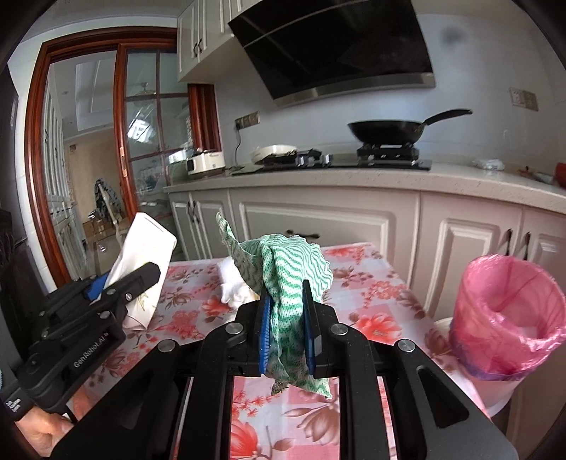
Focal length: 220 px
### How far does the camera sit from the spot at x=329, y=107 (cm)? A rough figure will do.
104

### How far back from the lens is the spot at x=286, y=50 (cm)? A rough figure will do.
81

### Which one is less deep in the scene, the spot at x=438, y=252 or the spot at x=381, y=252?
spot at x=438, y=252

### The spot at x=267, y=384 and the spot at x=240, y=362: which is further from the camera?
spot at x=267, y=384

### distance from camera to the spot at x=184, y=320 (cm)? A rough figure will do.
36

